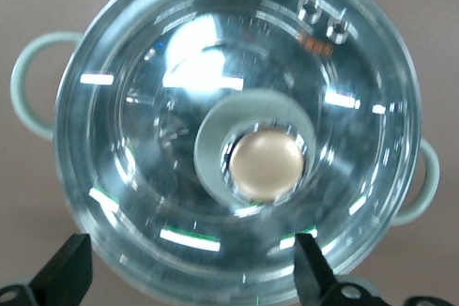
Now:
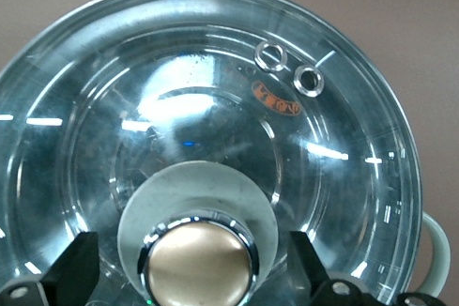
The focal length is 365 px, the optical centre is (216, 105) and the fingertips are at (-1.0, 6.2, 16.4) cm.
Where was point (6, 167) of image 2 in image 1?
[90, 108]
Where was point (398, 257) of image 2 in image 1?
[400, 172]
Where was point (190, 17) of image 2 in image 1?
out of view
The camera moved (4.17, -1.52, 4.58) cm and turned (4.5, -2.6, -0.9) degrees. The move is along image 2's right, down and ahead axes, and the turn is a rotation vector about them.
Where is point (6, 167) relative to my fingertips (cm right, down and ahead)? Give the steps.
Same point in image 1: (90, 108)
Lens distortion: small
Corrected for the turn = (90, 108) rotated by (-4.5, 2.6, 0.9) degrees = (108, 135)
Parallax in x = 108 - 6 = 102 px
Pixels from centre = 108 - 216 = -108 px
Depth = (focal length * move right - pixels from centre * move ahead) / parallax = (365 * 4.17 - (-108) * 4.58) / 102 = (1522.05 - (-494.64)) / 102 = 2016.69 / 102 = 19.8 cm
Right of the camera = (x - centre x) * depth / focal length = (6 - 216) * 19.8 / 365 = -11.4 cm
Down from the camera = (y - centre y) * depth / focal length = (167 - 105) * 19.8 / 365 = 3.4 cm
From the fingertips = (right, down, depth) - fingertips = (-11.4, 3.4, 19.8) - (-1.0, 6.2, 16.4) = (-10.4, -2.8, 3.4) cm
Between the fingers? no
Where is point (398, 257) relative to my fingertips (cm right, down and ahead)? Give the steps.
Same point in image 1: (400, 172)
Lens distortion: small
Corrected for the turn = (400, 172) rotated by (-4.5, 2.6, 0.9) degrees = (424, 207)
Parallax in y = 207 - 257 = -50 px
Pixels from centre = 207 - 105 = 102 px
Depth = (focal length * move down - pixels from centre * move ahead) / parallax = (365 * (-1.52) - 102 * 4.58) / (-50) = (-554.8 - 467.16) / (-50) = -1021.96 / (-50) = 20.4 cm
Right of the camera ~ 10.3 cm
Down from the camera ~ 8.6 cm
From the fingertips = (right, down, depth) - fingertips = (10.3, 8.6, 20.4) - (-1.0, 6.2, 16.4) = (11.3, 2.4, 4.0) cm
Between the fingers? no
